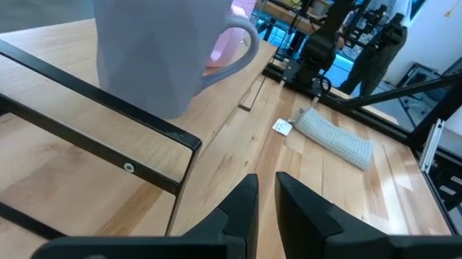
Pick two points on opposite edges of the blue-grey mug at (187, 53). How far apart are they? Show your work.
Real span ≈ 11.8 cm
Edges: (96, 53), (256, 53)
Span in the image = 256 - 96 = 160 px
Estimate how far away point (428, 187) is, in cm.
63.5
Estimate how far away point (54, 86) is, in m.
0.197
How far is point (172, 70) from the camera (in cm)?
18.2
